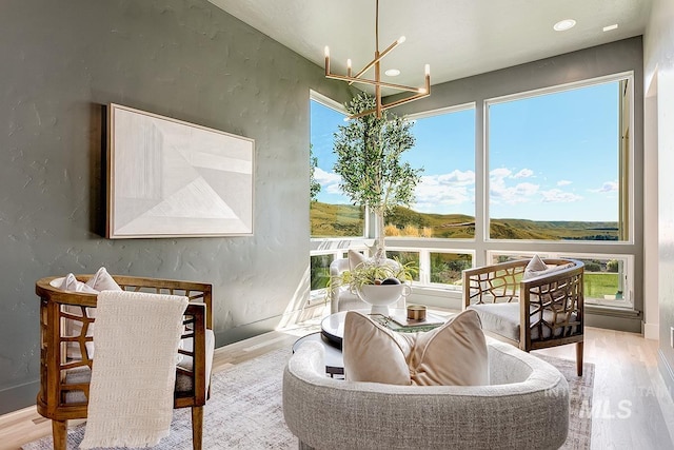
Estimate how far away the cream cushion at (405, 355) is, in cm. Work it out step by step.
Endpoints: (343, 347), (487, 347)
Actual span ≈ 39.2 cm
Span in pixels = 487 − 343 = 144 px
Focal length ≈ 400 px
Distance = focal length × actual span ÷ span in pixels = 400 × 39.2 ÷ 144 = 108.9 cm
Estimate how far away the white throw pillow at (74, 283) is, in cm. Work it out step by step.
Endpoints: (59, 287), (97, 290)
Actual span ≈ 17.7 cm
Span in pixels = √((97 − 59)² + (290 − 287)²) = 38 px
Distance = focal length × actual span ÷ span in pixels = 400 × 17.7 ÷ 38 = 186.3 cm
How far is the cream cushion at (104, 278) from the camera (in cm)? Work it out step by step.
Endpoints: (101, 267), (119, 291)
Actual span ≈ 15.2 cm
Span in pixels = √((119 − 101)² + (291 − 267)²) = 30 px
Distance = focal length × actual span ÷ span in pixels = 400 × 15.2 ÷ 30 = 202.7 cm
